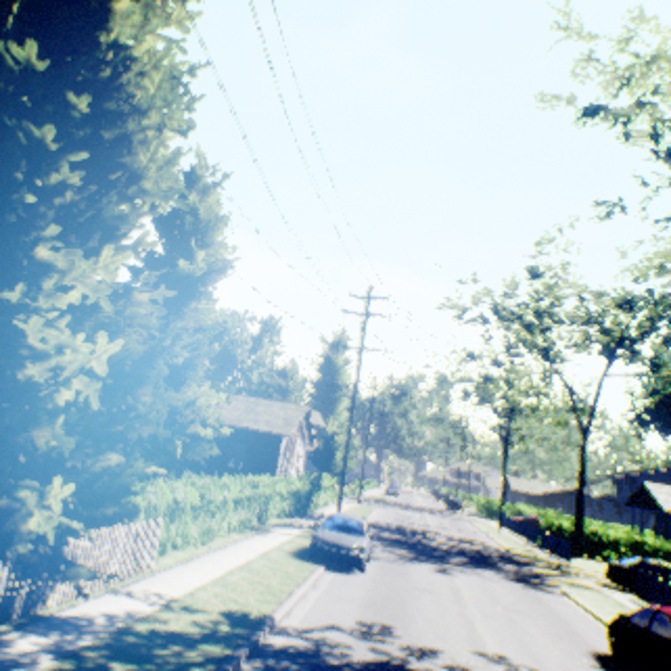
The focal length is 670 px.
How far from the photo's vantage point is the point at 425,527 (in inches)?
2028

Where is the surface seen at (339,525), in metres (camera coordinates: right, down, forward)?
(-0.09, 6.75, 24.76)

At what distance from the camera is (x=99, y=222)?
33.2ft

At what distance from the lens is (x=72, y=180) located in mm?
8981

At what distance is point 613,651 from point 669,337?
35899mm

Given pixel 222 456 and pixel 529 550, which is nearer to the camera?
pixel 222 456

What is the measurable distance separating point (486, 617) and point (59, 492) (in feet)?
51.0

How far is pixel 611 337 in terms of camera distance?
52.1 metres

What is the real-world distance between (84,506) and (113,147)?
18.3ft

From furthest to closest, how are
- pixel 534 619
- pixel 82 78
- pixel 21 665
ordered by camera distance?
pixel 534 619 → pixel 82 78 → pixel 21 665

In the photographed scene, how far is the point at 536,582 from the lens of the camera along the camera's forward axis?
3119cm

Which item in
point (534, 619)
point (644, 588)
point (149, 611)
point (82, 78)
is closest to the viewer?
point (82, 78)

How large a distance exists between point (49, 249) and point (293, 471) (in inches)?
1515

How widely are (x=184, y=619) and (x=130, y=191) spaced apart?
26.3ft

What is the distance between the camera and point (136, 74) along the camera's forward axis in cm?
996

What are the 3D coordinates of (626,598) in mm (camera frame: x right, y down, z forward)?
(11759, 10908, 31068)

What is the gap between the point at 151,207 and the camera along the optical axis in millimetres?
10248

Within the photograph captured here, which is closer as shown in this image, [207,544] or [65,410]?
[65,410]

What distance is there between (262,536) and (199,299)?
18438 millimetres

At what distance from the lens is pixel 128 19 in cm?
1002

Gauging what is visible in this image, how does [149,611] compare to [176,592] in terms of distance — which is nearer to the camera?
[149,611]

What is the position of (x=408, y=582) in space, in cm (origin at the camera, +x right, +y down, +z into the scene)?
(220, 822, 2371)

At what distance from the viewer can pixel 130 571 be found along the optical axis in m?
15.2
